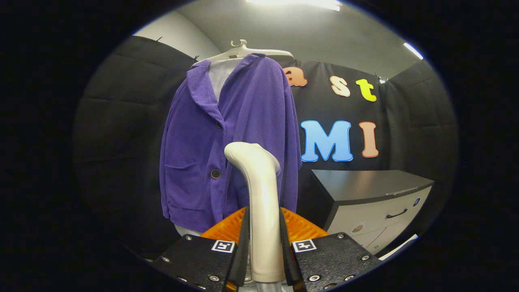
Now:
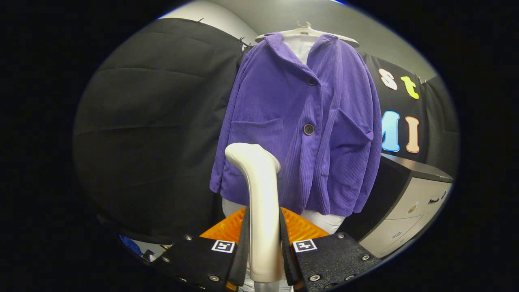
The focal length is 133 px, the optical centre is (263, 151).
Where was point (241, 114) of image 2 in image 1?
[170, 158]
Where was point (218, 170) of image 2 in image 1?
[164, 201]
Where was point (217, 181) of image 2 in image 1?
[166, 210]
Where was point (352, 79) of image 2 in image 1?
[264, 111]
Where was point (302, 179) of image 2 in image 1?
[215, 215]
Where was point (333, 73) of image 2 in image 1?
[242, 110]
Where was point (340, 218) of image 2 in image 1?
hidden
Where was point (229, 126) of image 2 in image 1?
[163, 168]
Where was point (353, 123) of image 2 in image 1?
hidden
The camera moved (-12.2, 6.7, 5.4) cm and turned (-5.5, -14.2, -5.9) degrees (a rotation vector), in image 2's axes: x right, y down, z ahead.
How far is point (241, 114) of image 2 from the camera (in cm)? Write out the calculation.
Same point in image 1: (170, 158)
Lens distortion: too large to triangulate
Depth: about 29.7 cm
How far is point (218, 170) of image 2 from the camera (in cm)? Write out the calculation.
Same point in image 1: (164, 201)
Lens distortion: too large to triangulate
Depth: about 33.7 cm
